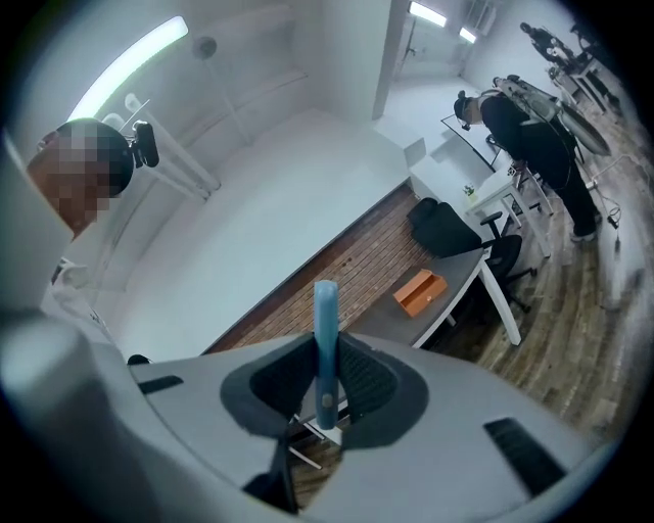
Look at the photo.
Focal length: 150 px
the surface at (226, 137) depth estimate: 1.26m.
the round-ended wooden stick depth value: No round-ended wooden stick in view.
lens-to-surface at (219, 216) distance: 1.36m.
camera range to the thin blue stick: 0.10m.
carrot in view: No.
